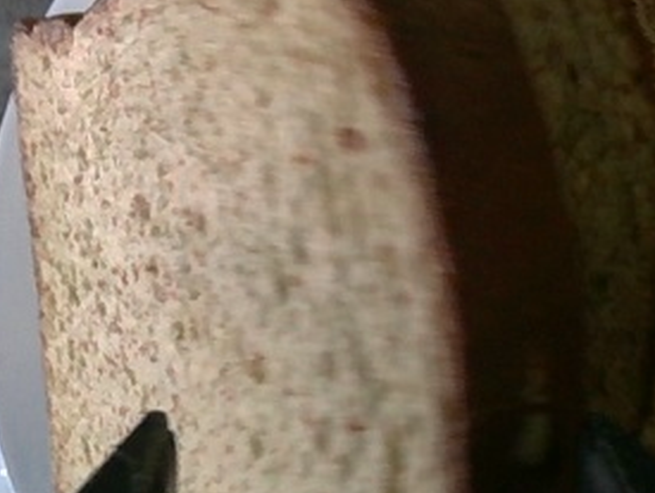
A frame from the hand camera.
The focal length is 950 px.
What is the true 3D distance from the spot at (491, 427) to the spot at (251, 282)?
My estimate is 39 mm.
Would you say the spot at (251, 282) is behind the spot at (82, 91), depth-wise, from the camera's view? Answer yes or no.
no
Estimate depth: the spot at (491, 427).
Roughly 104 mm.
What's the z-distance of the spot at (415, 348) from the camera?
I'd say 107 mm.
